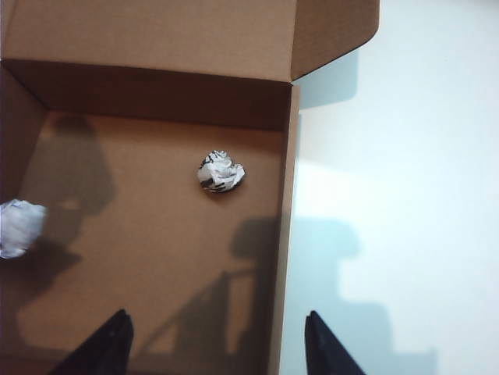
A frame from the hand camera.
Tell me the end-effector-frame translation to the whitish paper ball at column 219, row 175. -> 0.018 metres to the left / 0.040 metres down / 0.150 metres forward
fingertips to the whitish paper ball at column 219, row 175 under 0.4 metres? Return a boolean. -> true
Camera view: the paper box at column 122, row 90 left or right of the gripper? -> left
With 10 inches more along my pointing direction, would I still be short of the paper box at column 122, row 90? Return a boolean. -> false
